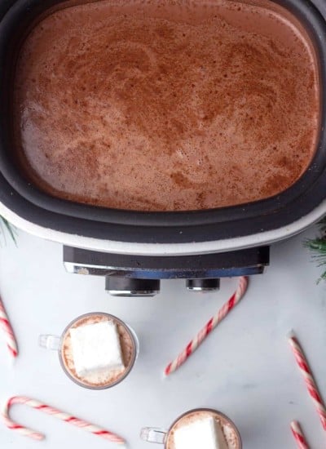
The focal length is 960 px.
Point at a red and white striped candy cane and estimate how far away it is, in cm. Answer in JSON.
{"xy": [209, 326], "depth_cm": 99.1}
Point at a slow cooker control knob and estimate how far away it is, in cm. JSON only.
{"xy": [131, 286], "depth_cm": 92.1}
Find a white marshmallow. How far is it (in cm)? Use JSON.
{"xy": [96, 348], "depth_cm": 95.4}
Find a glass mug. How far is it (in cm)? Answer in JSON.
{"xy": [68, 356], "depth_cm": 97.0}
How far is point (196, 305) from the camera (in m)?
1.00
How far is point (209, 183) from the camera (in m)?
0.87
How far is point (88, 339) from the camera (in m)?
0.96
